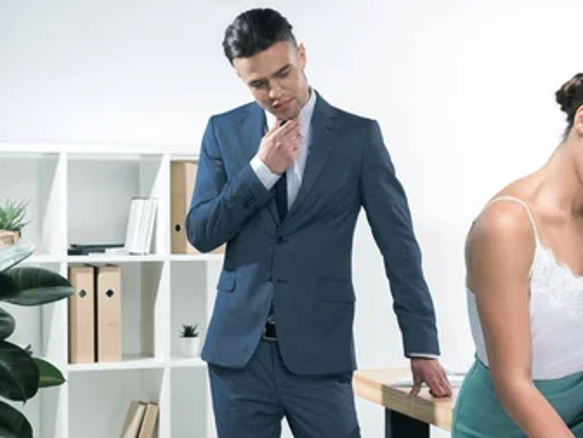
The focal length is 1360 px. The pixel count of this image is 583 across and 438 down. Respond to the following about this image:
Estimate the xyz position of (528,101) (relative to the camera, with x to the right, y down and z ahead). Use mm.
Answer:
(1085, -538, 6192)

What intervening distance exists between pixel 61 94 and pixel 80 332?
39.0 inches

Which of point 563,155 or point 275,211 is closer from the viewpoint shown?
point 563,155

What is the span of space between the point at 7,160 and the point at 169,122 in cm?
67

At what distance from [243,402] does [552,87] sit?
316 cm

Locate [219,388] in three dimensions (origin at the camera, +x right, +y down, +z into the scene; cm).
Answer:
(-19, 45, 366)

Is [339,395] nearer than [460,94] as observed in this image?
Yes

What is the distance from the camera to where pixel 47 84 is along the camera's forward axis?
5.42 m

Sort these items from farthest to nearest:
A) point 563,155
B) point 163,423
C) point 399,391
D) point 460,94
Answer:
point 460,94, point 163,423, point 399,391, point 563,155

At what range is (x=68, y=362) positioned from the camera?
5.08 meters

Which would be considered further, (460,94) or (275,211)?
(460,94)

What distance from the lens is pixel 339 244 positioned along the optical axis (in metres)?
3.71

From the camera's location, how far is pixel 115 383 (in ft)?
18.0

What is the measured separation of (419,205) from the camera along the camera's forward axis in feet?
19.7

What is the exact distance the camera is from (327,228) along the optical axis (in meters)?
3.69

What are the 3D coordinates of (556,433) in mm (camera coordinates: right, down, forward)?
(480, 389, 2438)

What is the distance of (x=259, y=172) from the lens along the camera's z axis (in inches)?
138

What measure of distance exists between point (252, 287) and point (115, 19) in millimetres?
2199

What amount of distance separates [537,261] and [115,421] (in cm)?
325

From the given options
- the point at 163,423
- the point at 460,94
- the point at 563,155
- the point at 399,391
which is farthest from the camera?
the point at 460,94

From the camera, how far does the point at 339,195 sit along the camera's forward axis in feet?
12.2

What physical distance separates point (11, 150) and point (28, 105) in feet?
1.37

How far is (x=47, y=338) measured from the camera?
5163 mm
